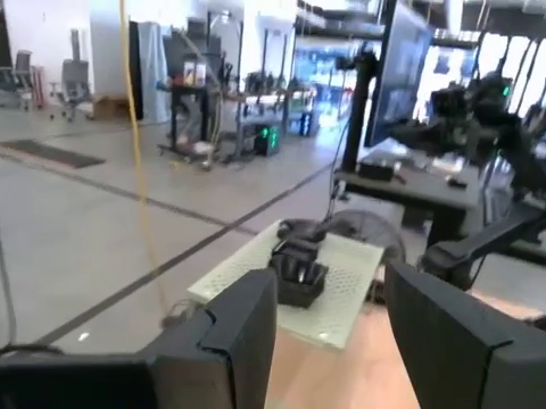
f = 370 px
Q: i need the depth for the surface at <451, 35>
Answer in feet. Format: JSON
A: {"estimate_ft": 14.6}
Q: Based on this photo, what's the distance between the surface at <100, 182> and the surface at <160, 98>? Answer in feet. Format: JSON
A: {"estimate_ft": 5.6}
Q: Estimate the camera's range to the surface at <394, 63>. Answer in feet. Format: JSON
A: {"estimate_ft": 3.7}
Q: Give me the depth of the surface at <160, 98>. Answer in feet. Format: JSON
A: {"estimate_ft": 16.3}
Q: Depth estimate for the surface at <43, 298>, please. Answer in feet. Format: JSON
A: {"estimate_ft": 6.7}
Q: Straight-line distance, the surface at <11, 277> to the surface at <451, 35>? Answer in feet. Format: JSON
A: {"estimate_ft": 16.5}
